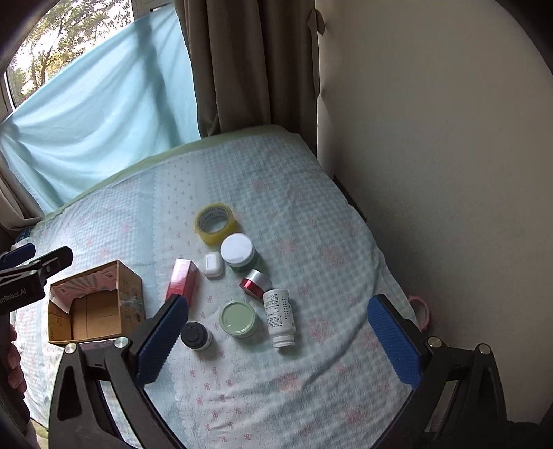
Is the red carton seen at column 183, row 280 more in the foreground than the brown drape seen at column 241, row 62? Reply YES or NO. YES
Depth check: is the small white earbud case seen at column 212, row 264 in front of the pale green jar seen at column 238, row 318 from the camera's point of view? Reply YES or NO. NO
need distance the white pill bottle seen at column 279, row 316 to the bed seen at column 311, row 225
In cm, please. 23.6 cm
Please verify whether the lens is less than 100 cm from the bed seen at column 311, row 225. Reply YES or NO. YES
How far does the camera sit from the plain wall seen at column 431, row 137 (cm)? 33.9 cm
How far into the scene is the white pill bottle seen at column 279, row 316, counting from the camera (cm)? 35.5 cm
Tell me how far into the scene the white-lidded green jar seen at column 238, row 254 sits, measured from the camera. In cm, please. 41.8 cm
